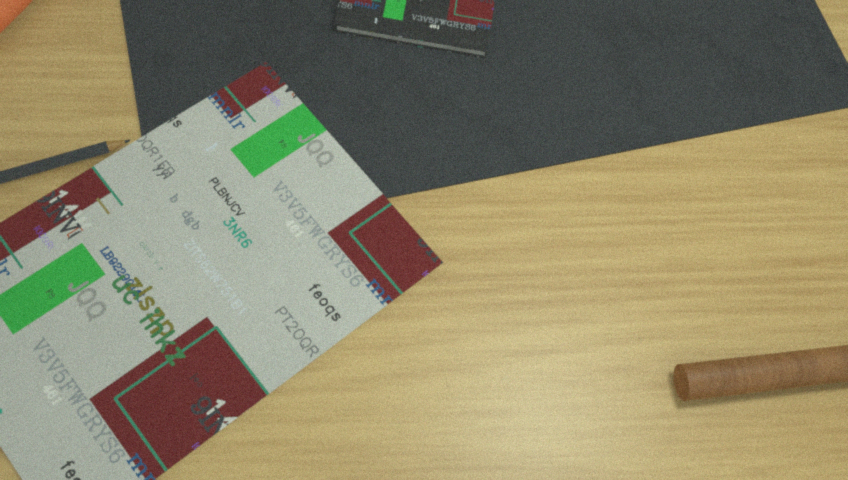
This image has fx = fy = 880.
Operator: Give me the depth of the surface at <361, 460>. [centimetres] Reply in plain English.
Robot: The surface at <361, 460> sits about 56 centimeters away.
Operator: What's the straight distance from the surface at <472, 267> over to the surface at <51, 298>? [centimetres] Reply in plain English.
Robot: Roughly 28 centimeters.
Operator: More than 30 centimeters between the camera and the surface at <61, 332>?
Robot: yes
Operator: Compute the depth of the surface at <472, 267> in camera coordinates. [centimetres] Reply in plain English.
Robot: About 62 centimeters from the camera.
